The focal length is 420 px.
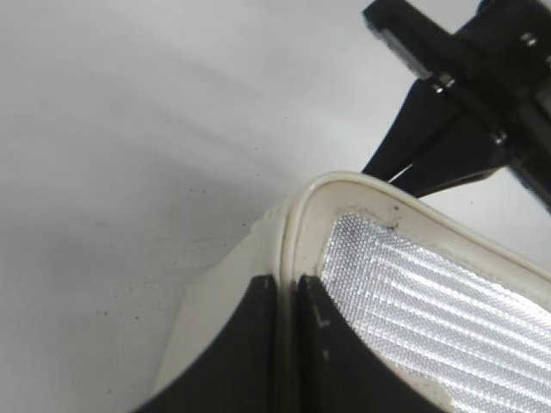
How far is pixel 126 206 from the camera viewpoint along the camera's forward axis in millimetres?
240

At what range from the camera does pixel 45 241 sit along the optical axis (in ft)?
0.716

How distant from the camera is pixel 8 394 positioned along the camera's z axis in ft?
0.628

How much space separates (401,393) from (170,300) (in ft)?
0.602

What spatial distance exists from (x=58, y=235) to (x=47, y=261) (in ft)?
0.047

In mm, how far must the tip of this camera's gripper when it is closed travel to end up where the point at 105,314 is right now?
135

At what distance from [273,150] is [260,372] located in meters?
0.222

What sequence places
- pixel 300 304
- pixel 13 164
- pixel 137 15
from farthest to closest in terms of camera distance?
pixel 137 15 > pixel 13 164 > pixel 300 304

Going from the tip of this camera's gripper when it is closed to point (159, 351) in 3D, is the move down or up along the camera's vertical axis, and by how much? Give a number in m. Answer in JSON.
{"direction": "down", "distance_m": 0.047}

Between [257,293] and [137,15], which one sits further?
[137,15]

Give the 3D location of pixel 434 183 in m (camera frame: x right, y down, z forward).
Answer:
(0.068, -0.004, 0.183)

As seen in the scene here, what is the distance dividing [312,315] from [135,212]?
171 millimetres

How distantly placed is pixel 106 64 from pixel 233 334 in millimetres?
230

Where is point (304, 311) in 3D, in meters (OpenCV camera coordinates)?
(0.007, 0.027, 0.098)

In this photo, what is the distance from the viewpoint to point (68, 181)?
9.17 inches

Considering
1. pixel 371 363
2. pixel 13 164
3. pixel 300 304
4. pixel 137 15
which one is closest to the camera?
pixel 371 363

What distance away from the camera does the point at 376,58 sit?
1.164 ft

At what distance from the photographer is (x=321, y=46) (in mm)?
336

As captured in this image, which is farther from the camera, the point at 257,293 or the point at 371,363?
the point at 257,293

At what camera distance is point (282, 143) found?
11.54 inches

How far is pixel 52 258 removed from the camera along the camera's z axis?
0.711ft

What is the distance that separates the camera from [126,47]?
0.898 ft

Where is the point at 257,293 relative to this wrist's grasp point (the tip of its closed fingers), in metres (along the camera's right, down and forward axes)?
(-0.007, -0.010, -0.015)

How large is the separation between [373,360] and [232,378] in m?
0.026

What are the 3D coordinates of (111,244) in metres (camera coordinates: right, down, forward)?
(-0.089, 0.028, 0.230)

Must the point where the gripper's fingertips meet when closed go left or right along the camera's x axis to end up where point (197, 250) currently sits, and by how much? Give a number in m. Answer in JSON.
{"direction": "left", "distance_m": 0.048}

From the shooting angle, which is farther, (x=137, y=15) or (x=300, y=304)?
(x=137, y=15)
